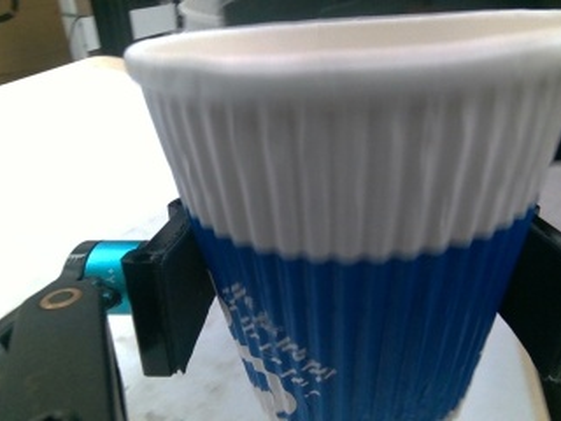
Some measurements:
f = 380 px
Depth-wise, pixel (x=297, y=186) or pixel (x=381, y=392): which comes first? pixel (x=297, y=186)
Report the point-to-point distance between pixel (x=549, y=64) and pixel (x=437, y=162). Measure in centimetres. 1.8 centimeters
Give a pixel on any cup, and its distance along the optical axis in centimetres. (x=363, y=230), 5.5 centimeters
